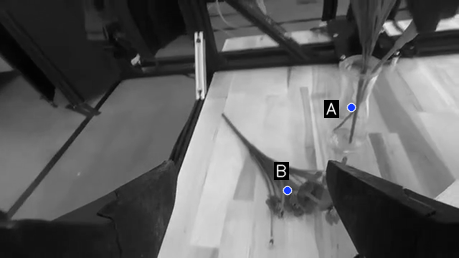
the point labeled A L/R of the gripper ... right
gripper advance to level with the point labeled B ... 160 millimetres
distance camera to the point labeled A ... 328 millimetres
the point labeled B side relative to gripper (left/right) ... right
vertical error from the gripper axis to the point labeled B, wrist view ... down: 125 millimetres
